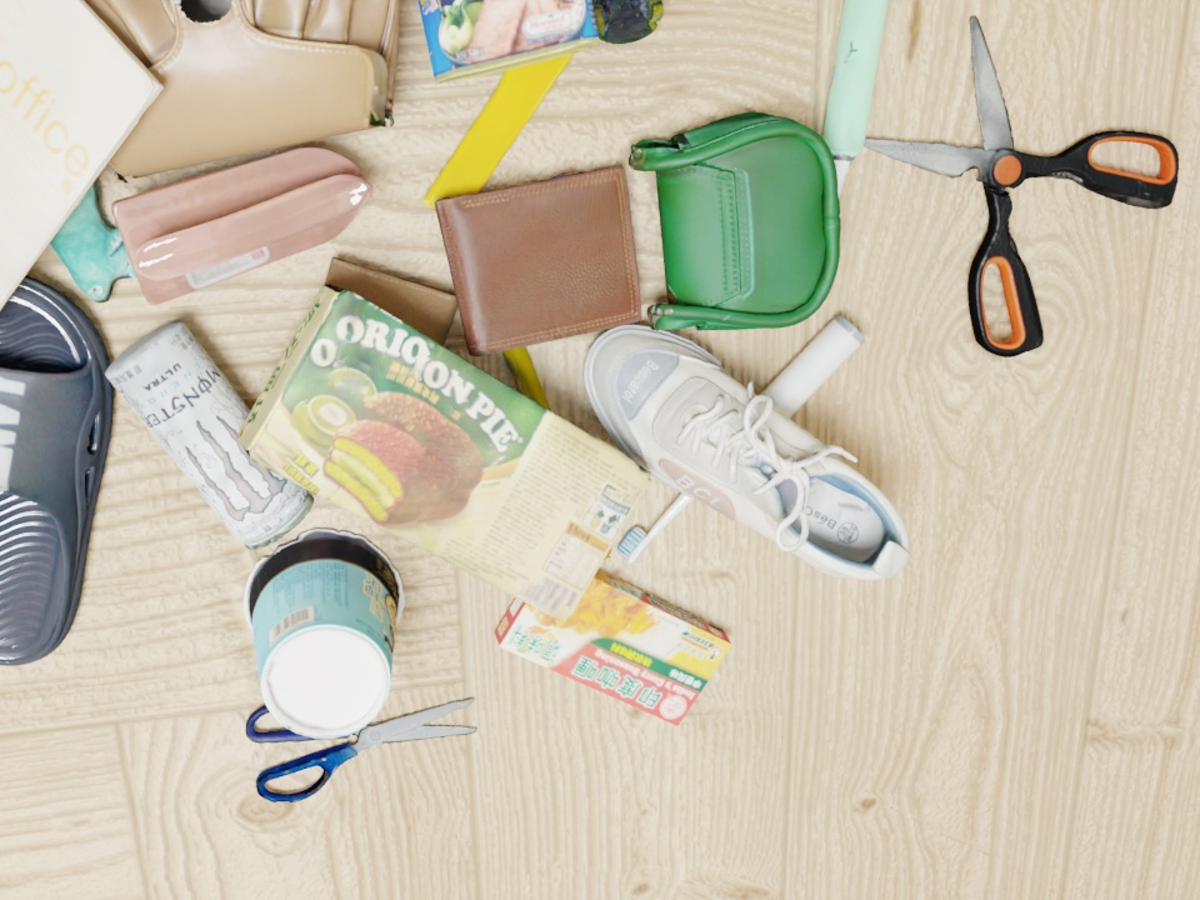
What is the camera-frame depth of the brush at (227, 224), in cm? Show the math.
Edges: (129, 258), (363, 176)
Physical span across the view ≈ 14.5 cm
Apparent span = √((363 - 129)² + (258 - 176)²) = 248 px
Focal length ≈ 1150 px
Distance from the camera = focal length · physical span / apparent span = 1150 · 14.5 / 248 = 67.2 cm
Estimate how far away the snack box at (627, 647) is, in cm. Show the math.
Edges: (512, 601), (705, 686)
Physical span across the view ≈ 15.2 cm
Apparent span = √((705 - 512)² + (686 - 601)²) = 211 px
Distance from the camera = focal length · physical span / apparent span = 1150 · 15.2 / 211 = 82.8 cm
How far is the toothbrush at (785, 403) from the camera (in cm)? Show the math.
Edges: (854, 324), (625, 561)
Physical span across the view ≈ 22.7 cm
Apparent span = √((854 - 625)² + (561 - 324)²) = 330 px
Distance from the camera = focal length · physical span / apparent span = 1150 · 22.7 / 330 = 79.1 cm
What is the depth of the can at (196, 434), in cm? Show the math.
Edges: (138, 340), (289, 532)
Physical span across the view ≈ 15.4 cm
Apparent span = √((289 - 138)² + (532 - 340)²) = 244 px
Distance from the camera = focal length · physical span / apparent span = 1150 · 15.4 / 244 = 72.6 cm
